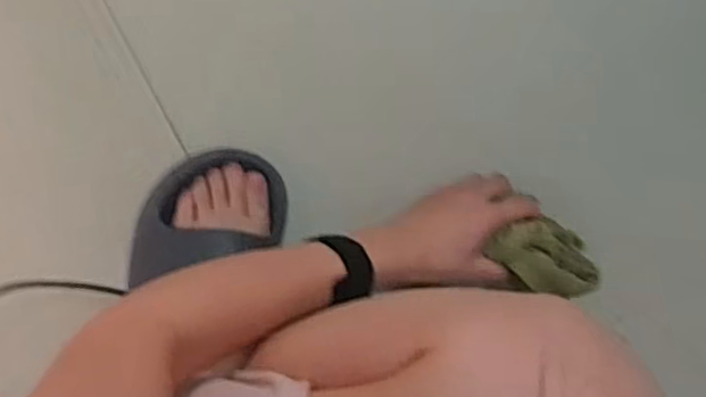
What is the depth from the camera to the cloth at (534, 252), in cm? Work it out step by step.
Edges: (485, 256), (587, 256)
True span across the view ~ 8.4 cm
Span in the image = 587 - 485 = 102 px
Focal length ~ 730 px
Distance from the camera = focal length * true span / span in the image = 730 * 8.4 / 102 = 60.1 cm
